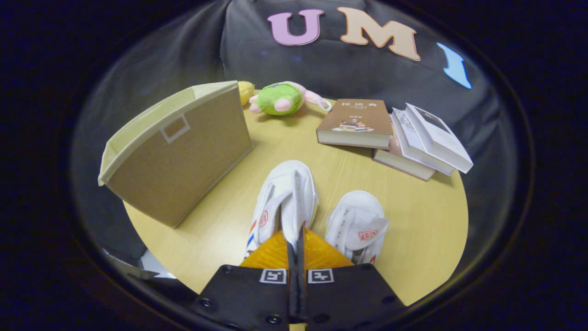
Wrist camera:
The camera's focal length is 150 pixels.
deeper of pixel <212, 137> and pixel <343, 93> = pixel <343, 93>
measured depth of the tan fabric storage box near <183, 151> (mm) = 173
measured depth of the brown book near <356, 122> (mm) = 314
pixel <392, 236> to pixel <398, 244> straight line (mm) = 21
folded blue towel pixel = Folded blue towel not visible
